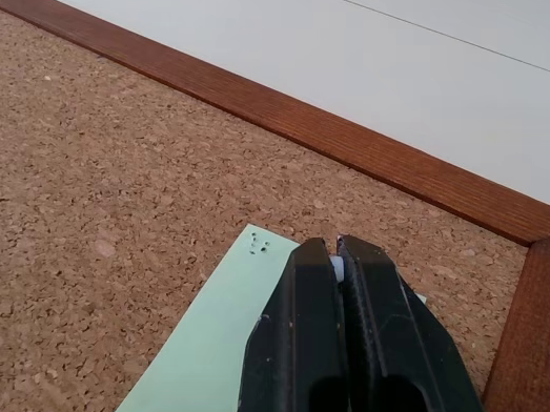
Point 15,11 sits 7.2 inches from the camera.
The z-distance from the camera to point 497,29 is 8.0 inches.
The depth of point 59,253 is 4.2 inches.
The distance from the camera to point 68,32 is 6.7 inches.
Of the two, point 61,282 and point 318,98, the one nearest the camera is point 61,282.
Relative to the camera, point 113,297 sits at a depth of 3.9 inches.
